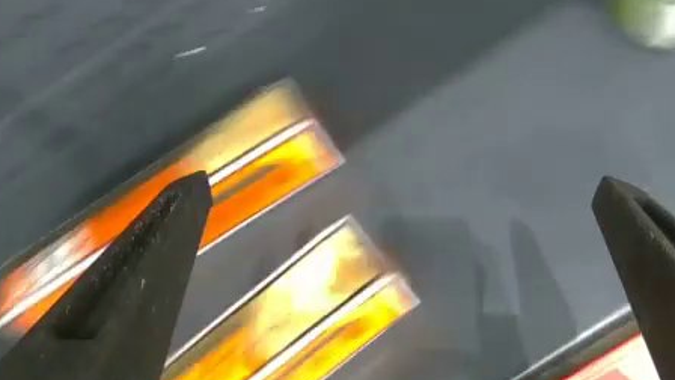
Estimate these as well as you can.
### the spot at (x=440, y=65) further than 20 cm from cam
Yes

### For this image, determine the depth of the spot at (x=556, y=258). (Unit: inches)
8 in

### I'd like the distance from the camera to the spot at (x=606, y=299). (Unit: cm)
20 cm

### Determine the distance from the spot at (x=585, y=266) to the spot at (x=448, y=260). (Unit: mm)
60 mm

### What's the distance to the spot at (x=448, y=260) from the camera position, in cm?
23 cm

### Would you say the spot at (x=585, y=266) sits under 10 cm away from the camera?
No

